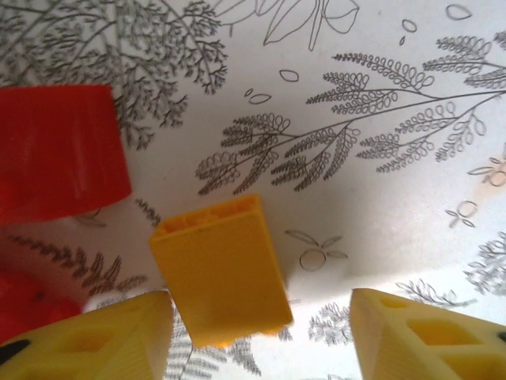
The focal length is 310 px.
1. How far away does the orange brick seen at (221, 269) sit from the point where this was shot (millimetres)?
85 millimetres
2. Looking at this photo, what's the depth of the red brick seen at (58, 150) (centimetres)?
7.5 centimetres
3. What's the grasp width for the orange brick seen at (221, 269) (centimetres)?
3.2 centimetres
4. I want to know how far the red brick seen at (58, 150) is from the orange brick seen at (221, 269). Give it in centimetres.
5.1 centimetres
